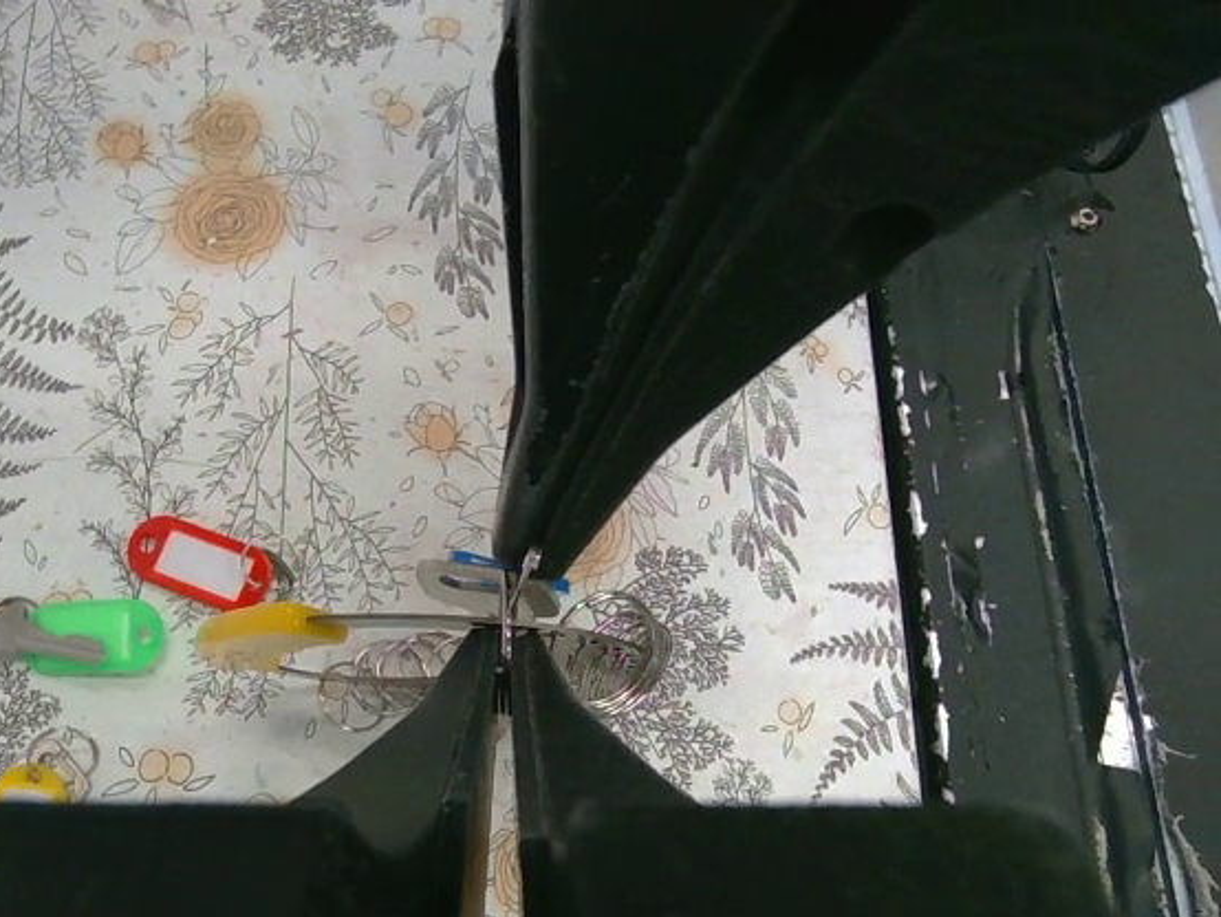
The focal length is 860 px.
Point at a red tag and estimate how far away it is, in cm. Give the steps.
Position in the image: (179, 556)
Edges: (130, 538), (269, 588)
Size in pixels = sqrt((269 - 130)^2 + (588 - 538)^2) = 148 px
Actual size: about 4.9 cm
Depth = focal length * actual size / size in pixels = 860 * 4.9 / 148 = 28.5 cm
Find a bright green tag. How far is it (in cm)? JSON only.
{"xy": [131, 629], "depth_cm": 25.6}
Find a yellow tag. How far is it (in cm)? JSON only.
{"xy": [42, 783], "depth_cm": 24.7}
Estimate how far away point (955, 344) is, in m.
0.299
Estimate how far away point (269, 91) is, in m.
0.332
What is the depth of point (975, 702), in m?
0.262
